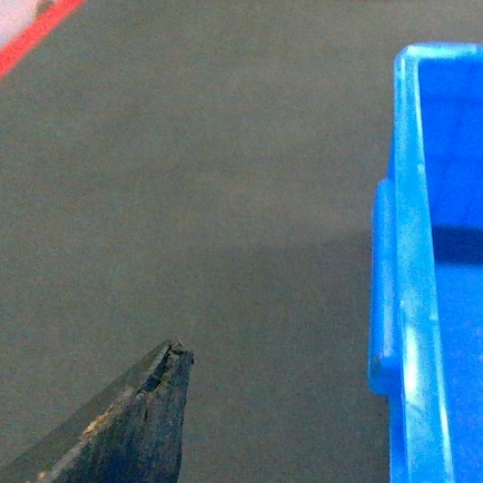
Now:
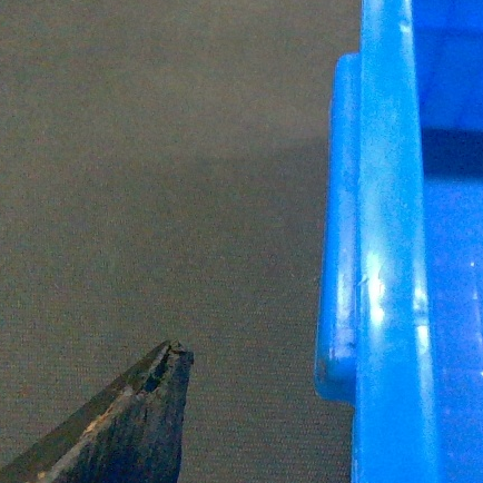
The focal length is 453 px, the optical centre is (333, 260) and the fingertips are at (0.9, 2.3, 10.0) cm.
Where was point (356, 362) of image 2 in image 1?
[398, 358]
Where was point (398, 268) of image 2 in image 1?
[424, 300]
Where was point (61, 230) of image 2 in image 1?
[153, 300]
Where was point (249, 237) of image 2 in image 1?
[299, 308]
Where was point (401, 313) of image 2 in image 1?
[424, 322]
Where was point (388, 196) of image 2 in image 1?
[418, 261]
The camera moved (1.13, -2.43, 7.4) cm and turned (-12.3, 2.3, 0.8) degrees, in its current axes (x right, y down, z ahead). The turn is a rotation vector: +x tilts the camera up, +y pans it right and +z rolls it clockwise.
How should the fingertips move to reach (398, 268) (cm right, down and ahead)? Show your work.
Match in image 1: (424, 300)
Lens distortion: small
With the camera's turn undone = (424, 300) rotated by (12.3, -2.3, -0.8) degrees = (405, 201)
Shift in y = 201 - 268 = -67 px
Pixels from centre = 201 - 260 = -59 px
Depth = (focal length * move down - pixels from centre * move ahead) / shift = (453 * (-2.43) - (-59) * 7.4) / (-67) = (-1100.79 - (-436.6)) / (-67) = -664.19 / (-67) = 9.9 cm
Right of the camera = (x - centre x) * depth / focal length = (398 - 333) * 9.9 / 453 = 1.4 cm
Down from the camera = (y - centre y) * depth / focal length = (268 - 260) * 9.9 / 453 = 0.2 cm
Offset = (right, down, depth) - fingertips = (1.4, 0.2, 9.9) - (0.9, 2.3, 10.0) = (0.5, -2.1, -0.1) cm
Between the fingers? no
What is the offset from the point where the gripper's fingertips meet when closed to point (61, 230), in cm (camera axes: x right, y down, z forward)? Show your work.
Match in image 1: (153, 300)
Lens distortion: small
With the camera's turn undone = (153, 300) rotated by (12.3, -2.3, -0.8) degrees = (131, 205)
Shift in x = 131 - 61 = 70 px
Pixels from centre = 131 - 333 = -202 px
Depth = (focal length * move right - pixels from centre * move ahead) / shift = (453 * 1.13 - (-202) * 7.4) / 70 = (511.89 - (-1494.8)) / 70 = 2006.69 / 70 = 28.7 cm
Right of the camera = (x - centre x) * depth / focal length = (61 - 333) * 28.7 / 453 = -17.2 cm
Down from the camera = (y - centre y) * depth / focal length = (230 - 260) * 28.7 / 453 = -1.9 cm
Offset = (right, down, depth) - fingertips = (-17.2, -1.9, 28.7) - (0.9, 2.3, 10.0) = (-18.1, -4.2, 18.7) cm
Between the fingers? no
